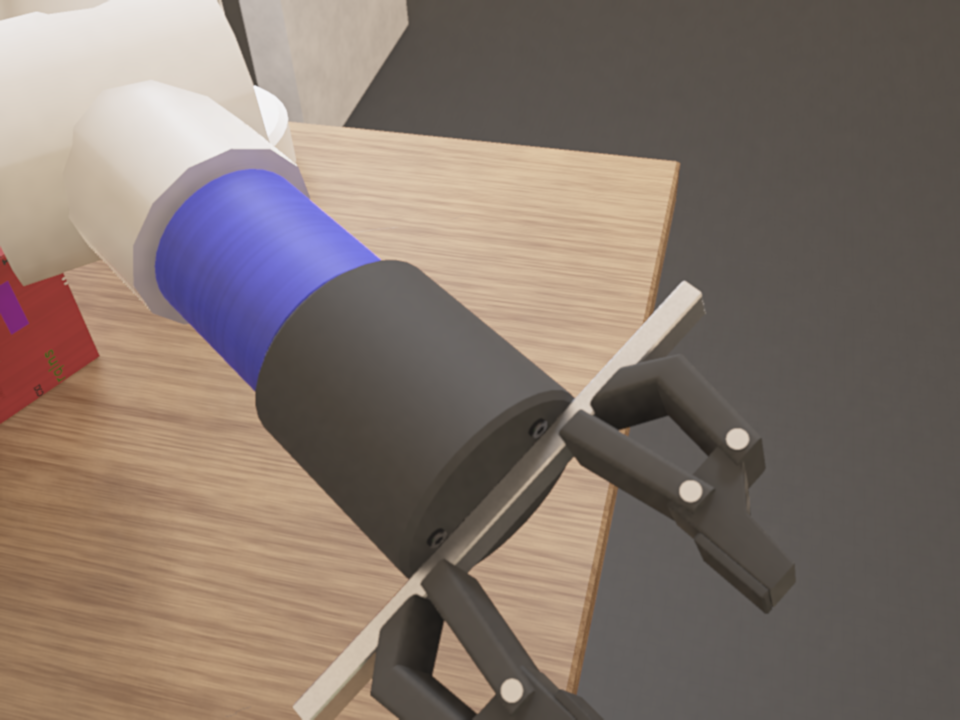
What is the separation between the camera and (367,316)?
0.235m

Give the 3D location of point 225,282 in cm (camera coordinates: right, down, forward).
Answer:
(-6.5, -2.0, 25.7)

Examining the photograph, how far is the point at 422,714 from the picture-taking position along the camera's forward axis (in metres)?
0.211

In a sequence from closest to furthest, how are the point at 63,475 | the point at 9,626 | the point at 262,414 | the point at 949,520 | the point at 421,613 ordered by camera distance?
the point at 421,613 → the point at 262,414 → the point at 9,626 → the point at 63,475 → the point at 949,520

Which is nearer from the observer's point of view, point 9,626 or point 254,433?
point 9,626

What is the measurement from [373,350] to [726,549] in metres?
0.089

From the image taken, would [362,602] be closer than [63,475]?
Yes

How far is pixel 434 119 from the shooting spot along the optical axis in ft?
6.265

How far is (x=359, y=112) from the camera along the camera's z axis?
6.365 ft

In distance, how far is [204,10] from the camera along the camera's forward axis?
30.4 centimetres

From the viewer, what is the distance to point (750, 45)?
2056 mm

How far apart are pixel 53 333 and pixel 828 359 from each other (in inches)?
46.53

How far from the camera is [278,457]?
42.4 centimetres

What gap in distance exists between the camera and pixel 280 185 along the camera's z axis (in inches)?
10.96

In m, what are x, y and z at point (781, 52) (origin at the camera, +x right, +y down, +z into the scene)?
(0.611, -0.623, 2.030)

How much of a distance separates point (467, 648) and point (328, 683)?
0.121 ft

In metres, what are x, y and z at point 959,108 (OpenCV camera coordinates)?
(0.888, -0.466, 1.853)

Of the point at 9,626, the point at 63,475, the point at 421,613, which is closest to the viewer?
the point at 421,613

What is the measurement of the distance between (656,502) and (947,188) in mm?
1665

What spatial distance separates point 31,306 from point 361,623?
202 mm

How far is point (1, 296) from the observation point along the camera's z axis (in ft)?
1.369

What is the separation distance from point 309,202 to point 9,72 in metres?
0.094

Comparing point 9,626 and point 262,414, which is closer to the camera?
point 262,414
